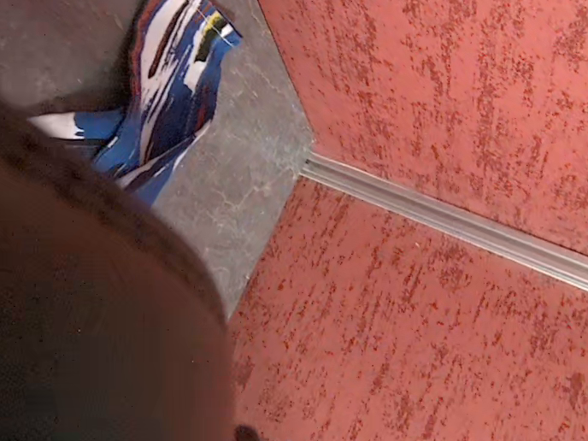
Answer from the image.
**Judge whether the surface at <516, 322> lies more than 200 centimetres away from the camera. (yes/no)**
no

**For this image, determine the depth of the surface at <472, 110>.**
about 66.3 centimetres

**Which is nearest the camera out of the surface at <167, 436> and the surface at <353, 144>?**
the surface at <167, 436>

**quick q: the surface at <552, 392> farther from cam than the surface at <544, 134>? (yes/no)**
yes

